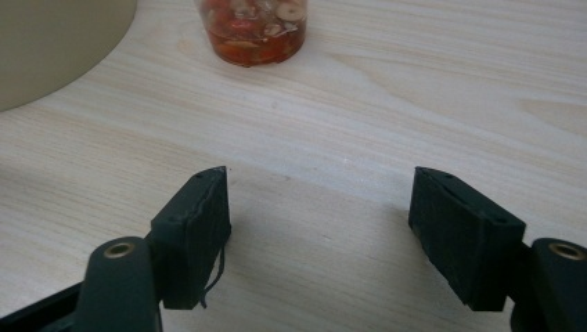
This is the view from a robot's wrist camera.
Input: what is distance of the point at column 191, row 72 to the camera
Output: Estimated at 5.7 in.
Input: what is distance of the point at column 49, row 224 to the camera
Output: Estimated at 4.4 in.
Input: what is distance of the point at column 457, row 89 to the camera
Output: Estimated at 5.4 in.
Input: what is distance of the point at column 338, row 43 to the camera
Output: Estimated at 6.0 in.
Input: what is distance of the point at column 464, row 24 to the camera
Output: Estimated at 6.2 in.
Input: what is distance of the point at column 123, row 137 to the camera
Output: Estimated at 5.1 in.
